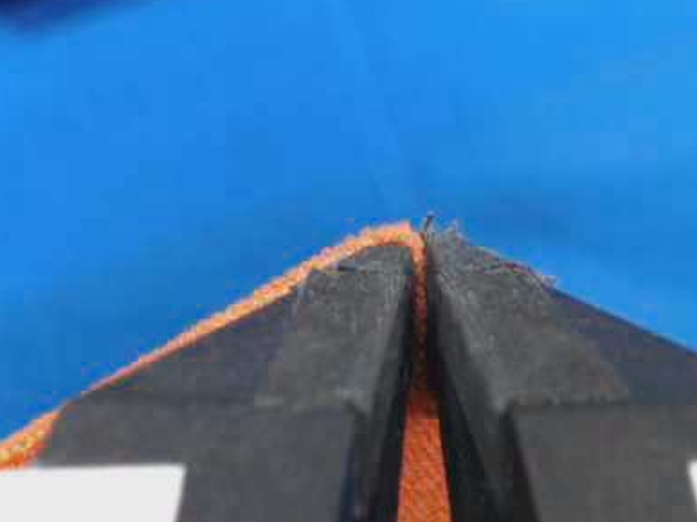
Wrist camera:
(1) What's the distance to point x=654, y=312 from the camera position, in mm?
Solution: Approximately 303 mm.
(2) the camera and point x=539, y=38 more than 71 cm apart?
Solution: No.
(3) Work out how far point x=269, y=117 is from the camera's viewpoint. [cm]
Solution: Approximately 35.9 cm.
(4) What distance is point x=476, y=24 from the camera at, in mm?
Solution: Approximately 352 mm.
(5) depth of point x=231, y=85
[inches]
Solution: Approximately 14.5 in.
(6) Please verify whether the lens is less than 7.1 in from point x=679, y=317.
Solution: No.
